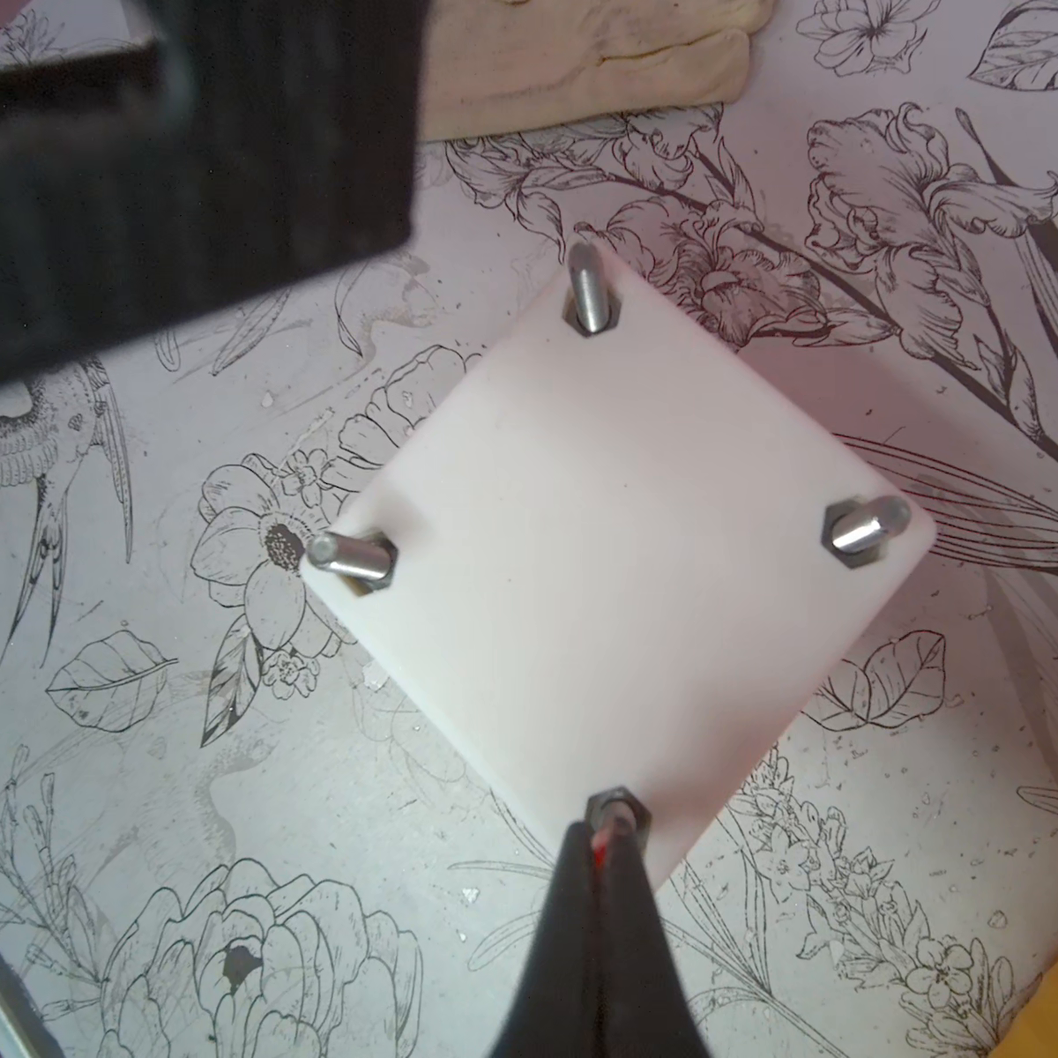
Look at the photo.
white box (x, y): (615, 548)
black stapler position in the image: Not in the image
